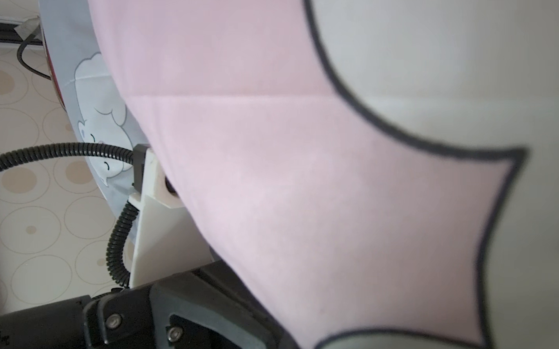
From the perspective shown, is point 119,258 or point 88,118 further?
point 88,118

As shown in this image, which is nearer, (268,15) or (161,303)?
(268,15)

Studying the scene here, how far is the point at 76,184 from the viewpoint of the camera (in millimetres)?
690

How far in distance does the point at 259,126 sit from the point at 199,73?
0.061 ft

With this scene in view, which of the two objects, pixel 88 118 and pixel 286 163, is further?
pixel 88 118

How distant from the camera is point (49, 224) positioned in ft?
2.128

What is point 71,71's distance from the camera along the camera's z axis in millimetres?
318

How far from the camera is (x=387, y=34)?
0.049m

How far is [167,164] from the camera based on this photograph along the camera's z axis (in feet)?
0.277

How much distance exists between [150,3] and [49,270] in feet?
2.570

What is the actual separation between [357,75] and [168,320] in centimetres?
14.7

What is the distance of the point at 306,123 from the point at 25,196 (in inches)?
32.45

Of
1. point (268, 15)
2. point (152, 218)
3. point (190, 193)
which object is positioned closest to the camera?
point (268, 15)

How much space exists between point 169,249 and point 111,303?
40 mm

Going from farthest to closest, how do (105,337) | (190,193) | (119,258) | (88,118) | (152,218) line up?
1. (88,118)
2. (119,258)
3. (152,218)
4. (105,337)
5. (190,193)

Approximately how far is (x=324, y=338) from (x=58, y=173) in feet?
2.665

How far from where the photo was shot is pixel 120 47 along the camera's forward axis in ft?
0.261

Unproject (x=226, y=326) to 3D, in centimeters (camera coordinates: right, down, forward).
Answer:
(-2.3, 6.4, 11.6)

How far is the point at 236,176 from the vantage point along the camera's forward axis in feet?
0.214

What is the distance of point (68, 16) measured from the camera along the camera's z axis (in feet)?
1.012

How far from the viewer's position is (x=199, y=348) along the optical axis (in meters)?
0.143

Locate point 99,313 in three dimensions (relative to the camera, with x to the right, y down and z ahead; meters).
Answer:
(-0.093, 0.069, 0.142)

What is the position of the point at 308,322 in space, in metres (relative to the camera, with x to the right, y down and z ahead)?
(0.009, 0.041, 0.074)
